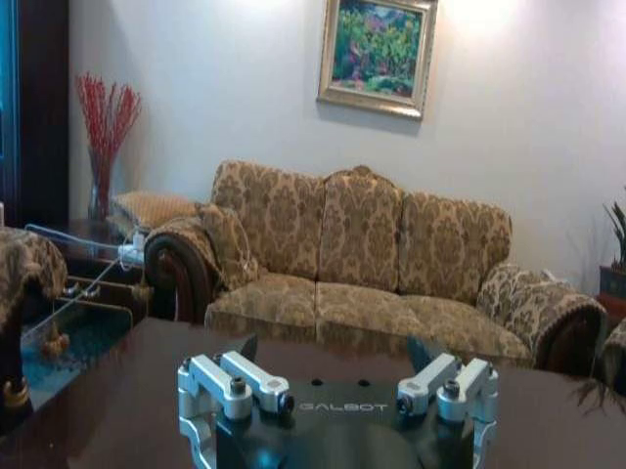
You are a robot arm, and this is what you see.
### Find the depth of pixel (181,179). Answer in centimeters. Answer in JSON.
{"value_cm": 238}

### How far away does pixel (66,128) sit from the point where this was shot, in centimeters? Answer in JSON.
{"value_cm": 231}

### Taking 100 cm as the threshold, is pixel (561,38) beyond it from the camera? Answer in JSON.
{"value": true}

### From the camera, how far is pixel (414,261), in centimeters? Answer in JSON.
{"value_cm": 210}

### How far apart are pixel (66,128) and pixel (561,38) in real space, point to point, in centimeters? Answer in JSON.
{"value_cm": 366}

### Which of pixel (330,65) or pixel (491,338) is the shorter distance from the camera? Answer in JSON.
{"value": "pixel (491,338)"}

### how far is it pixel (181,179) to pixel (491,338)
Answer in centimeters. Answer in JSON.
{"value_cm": 217}

